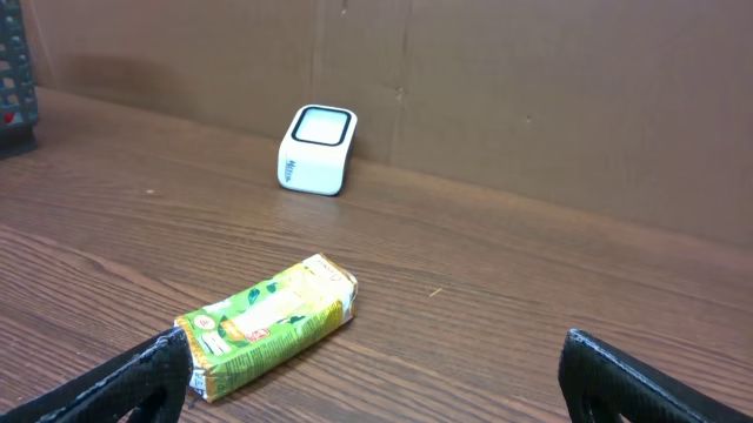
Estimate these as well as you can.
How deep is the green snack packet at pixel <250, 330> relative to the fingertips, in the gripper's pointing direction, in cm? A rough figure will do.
14

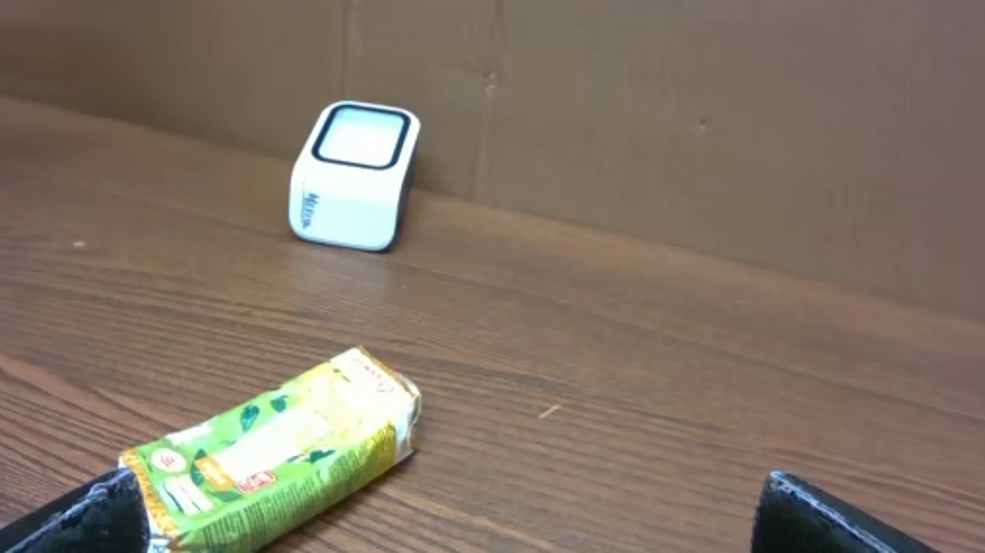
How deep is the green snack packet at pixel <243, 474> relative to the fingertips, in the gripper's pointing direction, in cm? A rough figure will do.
14

